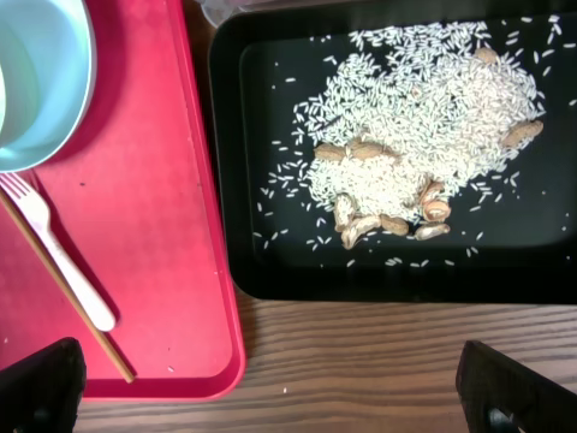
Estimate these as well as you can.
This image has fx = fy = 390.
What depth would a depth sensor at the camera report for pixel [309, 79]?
About 26.8 centimeters.

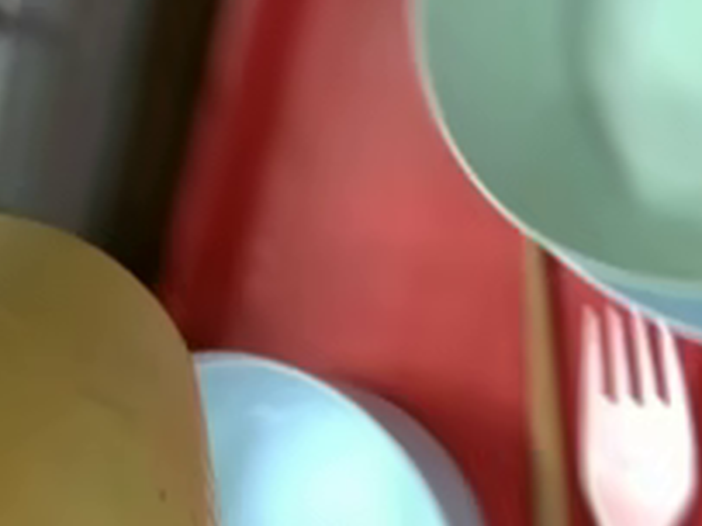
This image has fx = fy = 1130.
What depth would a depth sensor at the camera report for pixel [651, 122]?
About 26.4 centimeters.

